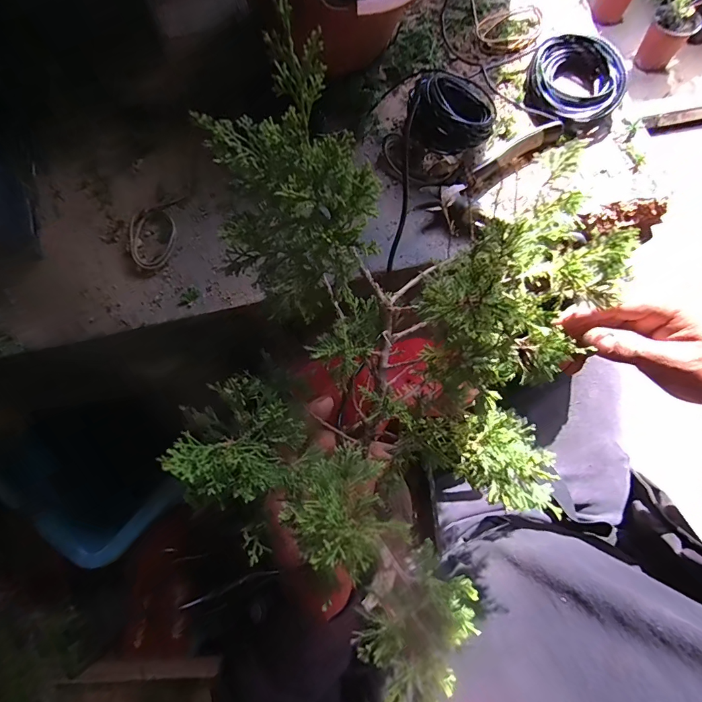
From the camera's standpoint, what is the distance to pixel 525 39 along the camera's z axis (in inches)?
16.20

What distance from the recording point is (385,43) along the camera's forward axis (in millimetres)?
383

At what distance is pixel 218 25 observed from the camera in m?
0.421

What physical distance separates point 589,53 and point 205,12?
412 millimetres

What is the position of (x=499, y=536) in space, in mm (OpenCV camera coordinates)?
(137, 171, 359)

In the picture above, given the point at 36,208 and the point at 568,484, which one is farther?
the point at 568,484

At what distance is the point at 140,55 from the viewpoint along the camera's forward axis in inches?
15.06

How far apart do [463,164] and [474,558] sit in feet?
1.225

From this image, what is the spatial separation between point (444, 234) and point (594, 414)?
30.7cm

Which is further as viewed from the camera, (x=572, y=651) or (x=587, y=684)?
(x=572, y=651)

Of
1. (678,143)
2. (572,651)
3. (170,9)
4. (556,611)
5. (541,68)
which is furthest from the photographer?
(678,143)

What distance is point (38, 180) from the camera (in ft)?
1.303

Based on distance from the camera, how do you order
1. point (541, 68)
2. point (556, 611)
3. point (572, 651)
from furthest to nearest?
point (541, 68) → point (556, 611) → point (572, 651)

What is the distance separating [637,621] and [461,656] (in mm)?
123

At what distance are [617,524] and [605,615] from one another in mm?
272

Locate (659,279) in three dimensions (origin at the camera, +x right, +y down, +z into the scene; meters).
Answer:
(0.980, -0.228, 1.237)

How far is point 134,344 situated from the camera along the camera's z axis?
40.6 centimetres

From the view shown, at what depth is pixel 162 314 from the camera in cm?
35.9

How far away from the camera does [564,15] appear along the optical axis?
42.4 centimetres

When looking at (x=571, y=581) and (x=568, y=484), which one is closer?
(x=571, y=581)

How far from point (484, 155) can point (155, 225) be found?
1.087 ft

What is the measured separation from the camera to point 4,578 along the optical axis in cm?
56.8

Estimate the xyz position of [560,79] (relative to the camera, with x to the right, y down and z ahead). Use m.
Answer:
(0.219, -0.283, 0.406)
